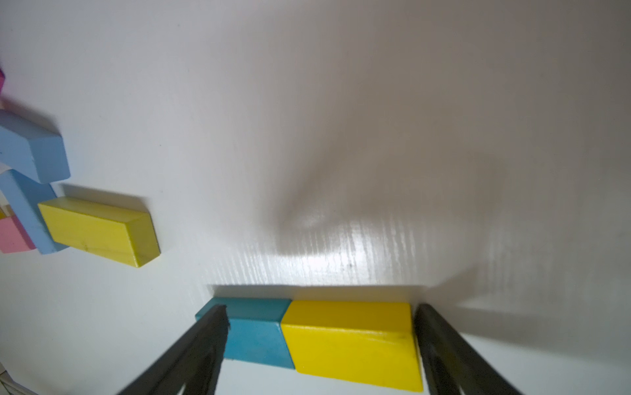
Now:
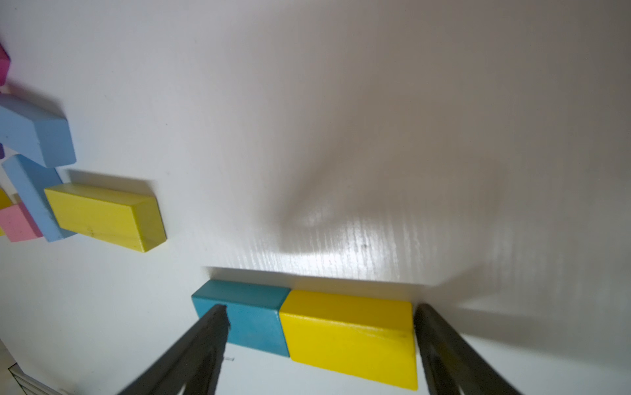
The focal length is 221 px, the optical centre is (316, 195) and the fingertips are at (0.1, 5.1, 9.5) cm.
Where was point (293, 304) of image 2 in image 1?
[294, 314]
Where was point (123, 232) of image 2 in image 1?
[117, 248]
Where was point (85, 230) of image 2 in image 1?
[79, 244]
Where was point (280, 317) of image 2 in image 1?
[282, 329]
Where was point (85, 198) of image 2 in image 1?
[79, 214]
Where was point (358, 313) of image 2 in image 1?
[357, 319]
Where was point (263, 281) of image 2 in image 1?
[264, 294]
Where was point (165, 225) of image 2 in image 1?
[159, 240]
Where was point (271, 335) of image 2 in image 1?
[275, 348]
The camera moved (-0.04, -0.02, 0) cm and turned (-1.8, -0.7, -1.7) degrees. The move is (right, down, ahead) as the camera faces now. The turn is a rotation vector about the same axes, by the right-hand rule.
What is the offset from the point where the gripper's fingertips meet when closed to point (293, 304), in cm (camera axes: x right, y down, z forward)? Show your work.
In image 1: (294, 314)
Lens distortion: small
Corrected for the turn = (294, 314) rotated by (1.8, 0.7, 1.7) degrees = (294, 304)
Shift in x = 294 − 293 = 1 px, too small to triangulate
Estimated depth ≈ 10.3 cm
Right of the camera ≈ -1.1 cm
Down from the camera ≈ 4.7 cm
From the fingertips = (right, down, depth) − fingertips = (-1.1, 4.7, 10.3) − (0.1, 5.1, 9.5) = (-1.2, -0.4, 0.8) cm
Would closing now pinch that exact spot? maybe
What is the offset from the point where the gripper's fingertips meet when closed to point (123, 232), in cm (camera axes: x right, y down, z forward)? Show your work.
In image 1: (117, 248)
Lens distortion: small
Corrected for the turn = (117, 248) rotated by (1.8, 0.7, 1.7) degrees = (122, 234)
Shift in y = 234 − 232 = 2 px, too small to triangulate
Estimated depth ≈ 12.5 cm
Right of the camera = (x − centre x) × depth / focal length = (123 − 316) × 12.5 / 221 = -10.9 cm
Down from the camera = (y − centre y) × depth / focal length = (232 − 195) × 12.5 / 221 = 2.1 cm
From the fingertips = (right, down, depth) − fingertips = (-10.9, 2.1, 12.5) − (0.1, 5.1, 9.5) = (-11.0, -3.0, 3.0) cm
Would closing now pinch that exact spot? no
